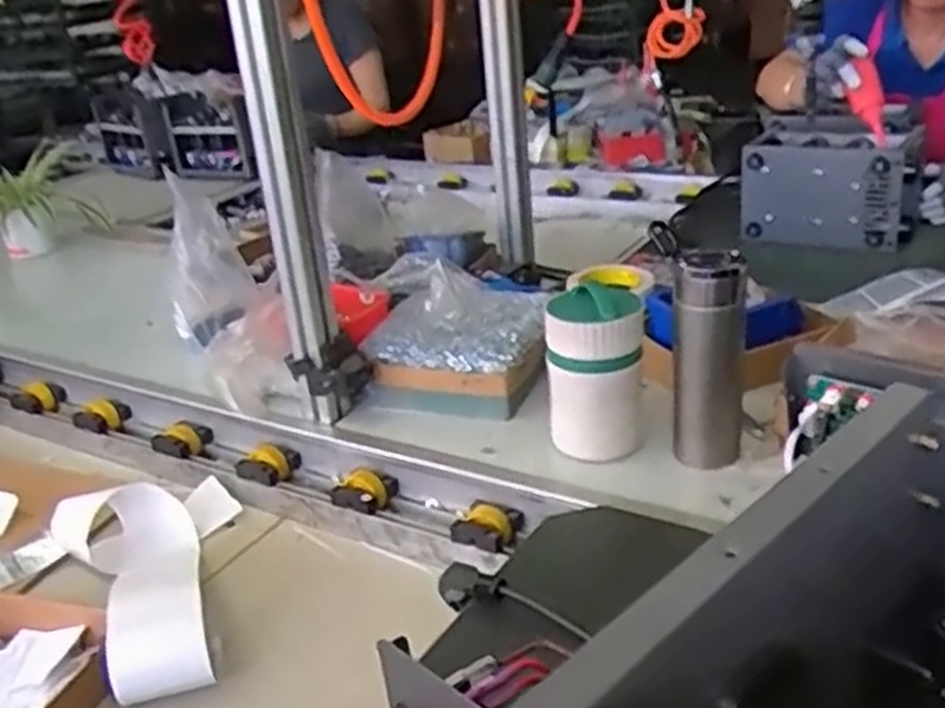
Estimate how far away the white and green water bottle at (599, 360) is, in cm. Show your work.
Edge pixels: (591, 280), (591, 462)
Real size ~ 18.1 cm
Apparent size = 462 - 280 = 182 px
Focal length ~ 910 px
Distance from the camera = focal length * real size / apparent size = 910 * 18.1 / 182 = 90.5 cm
